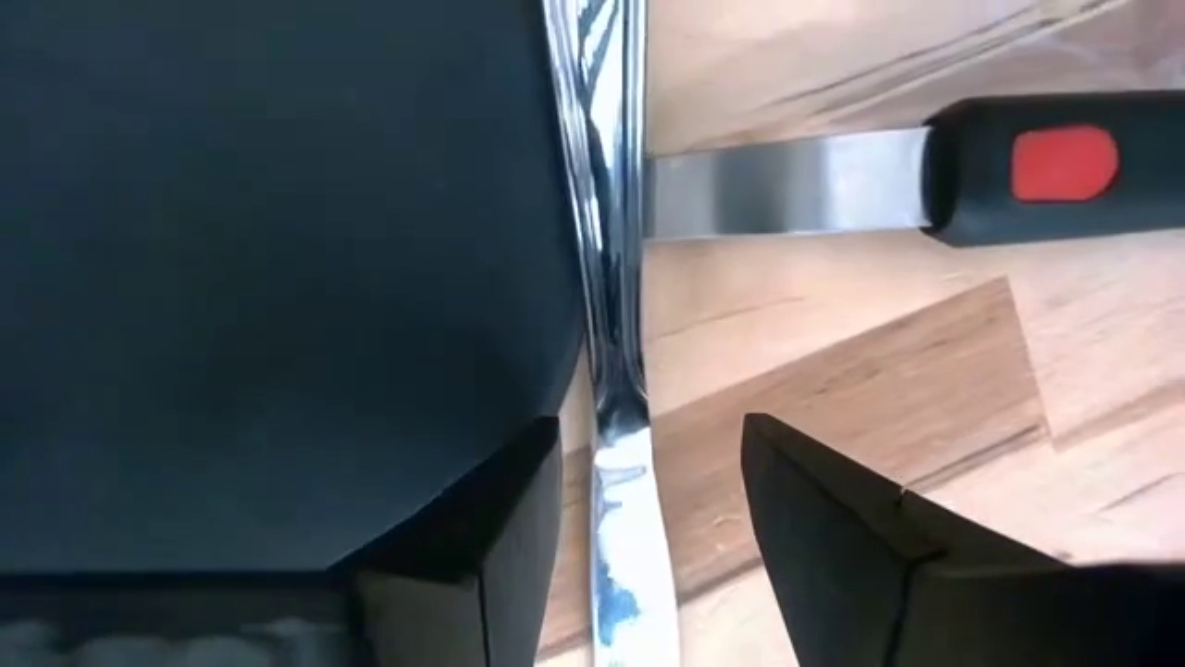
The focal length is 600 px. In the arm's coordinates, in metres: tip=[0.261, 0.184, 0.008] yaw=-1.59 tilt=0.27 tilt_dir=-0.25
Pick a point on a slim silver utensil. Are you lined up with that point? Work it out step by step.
Slim silver utensil: pixel (615, 373)
Where the gripper would land: (653, 419)
Gap right in the picture ≈ -0.007 m
Gap up in the picture ≈ 0.010 m
Picture right, in the arm's axes = (cos(yaw), sin(yaw)) = (cos(-1.59), sin(-1.59)) = (-0.019, -1.000)
Picture up, in the arm's axes = (-sin(yaw), cos(yaw)) = (1.000, -0.019)
Move = gap right × picture right + gap up × picture up = -0.007 × (-0.019, -1.000) + 0.010 × (1.000, -0.019) = (0.010, 0.007) m
New position = tip + move = (0.261, 0.184) + (0.010, 0.007) = (0.271, 0.191) m
Length of the move = √(0.010² + 0.007²) = 0.012 m
Lined up (within 0.02 m)? 0.012 < 0.02, so yes
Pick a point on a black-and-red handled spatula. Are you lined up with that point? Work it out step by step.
Black-and-red handled spatula: pixel (963, 176)
Where the gripper would land: (653, 419)
Gap right in the picture ≈ 0.053 m
Gap up in the picture ≈ 0.047 m
Picture right, in the arm's axes = (cos(yaw), sin(yaw)) = (cos(-1.59), sin(-1.59)) = (-0.019, -1.000)
Picture up, in the arm's axes = (-sin(yaw), cos(yaw)) = (1.000, -0.019)
Move = gap right × picture right + gap up × picture up = 0.053 × (-0.019, -1.000) + 0.047 × (1.000, -0.019) = (0.046, -0.054) m
New position = tip + move = (0.261, 0.184) + (0.046, -0.054) = (0.307, 0.130) m
Length of the move = √(0.046² + (-0.054)²) = 0.071 m
Lined up (within 0.02 m)? 0.071 ≥ 0.02, so no
